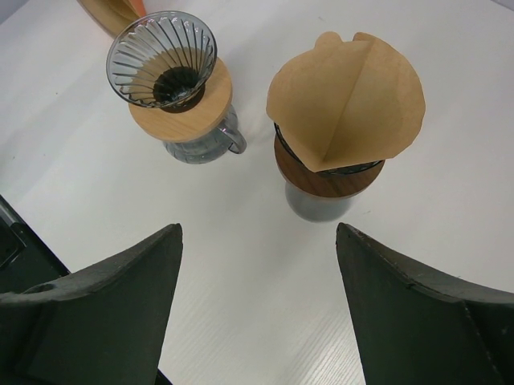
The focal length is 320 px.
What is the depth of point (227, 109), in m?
0.350
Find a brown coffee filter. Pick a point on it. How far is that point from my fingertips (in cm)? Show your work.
Where the fingertips would meet: at (258, 230), depth ≈ 14.9 cm
Brown coffee filter: at (347, 100), depth ≈ 25.3 cm
Forward = object depth - fingertip depth = 25.3 - 14.9 = 10.4 cm
Right of the fingertips ≈ 7.1 cm
Down from the fingertips ≈ -9.3 cm
Distance = sqrt(forward^2 + right^2 + down^2) = sqrt(10.4^2 + 7.1^2 + (-9.3)^2) = 15.7 cm
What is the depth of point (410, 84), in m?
0.218
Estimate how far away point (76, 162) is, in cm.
46.0
